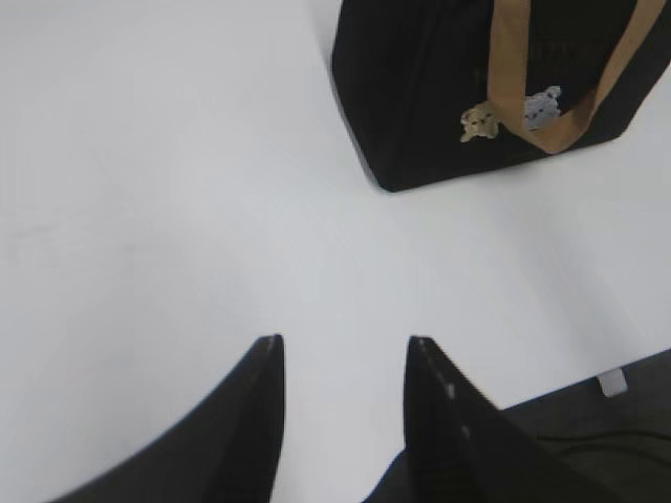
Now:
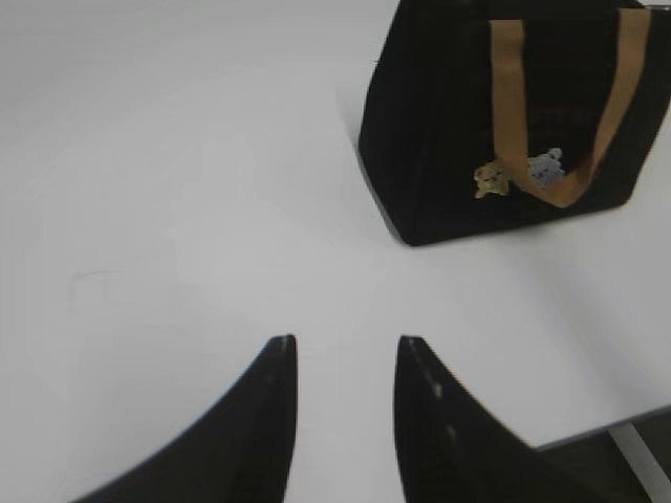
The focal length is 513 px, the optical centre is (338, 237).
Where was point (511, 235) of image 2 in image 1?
[496, 176]
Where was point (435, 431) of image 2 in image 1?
on the gripper
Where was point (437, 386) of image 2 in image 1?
on the gripper
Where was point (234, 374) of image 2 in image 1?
[198, 347]
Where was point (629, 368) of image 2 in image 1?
[606, 324]
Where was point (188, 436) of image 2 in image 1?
on the gripper
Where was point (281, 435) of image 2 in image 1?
on the gripper
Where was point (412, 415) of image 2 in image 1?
on the gripper
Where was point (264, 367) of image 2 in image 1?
on the gripper
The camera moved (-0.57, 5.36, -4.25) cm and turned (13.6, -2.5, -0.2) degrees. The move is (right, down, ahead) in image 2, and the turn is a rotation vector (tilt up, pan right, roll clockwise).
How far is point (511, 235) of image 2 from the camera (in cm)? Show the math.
Same point in image 1: (496, 176)
Lens distortion: small
Without the rotation = (496, 176) rotated by (-13.6, 2.5, 0.2) degrees = (521, 299)
Parallax in y = 299 - 235 = 64 px
Pixels from centre = 299 - 237 = 62 px
Depth = (focal length * move down - pixels from centre * move ahead) / parallax = (513 * 5.36 - 62 * (-4.25)) / 64 = (2749.68 - (-263.5)) / 64 = 3013.18 / 64 = 47.1 cm
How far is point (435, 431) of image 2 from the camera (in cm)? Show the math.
Same point in image 1: it moves with the camera, so can't triangulate
Estimated depth ≈ 8.0 cm
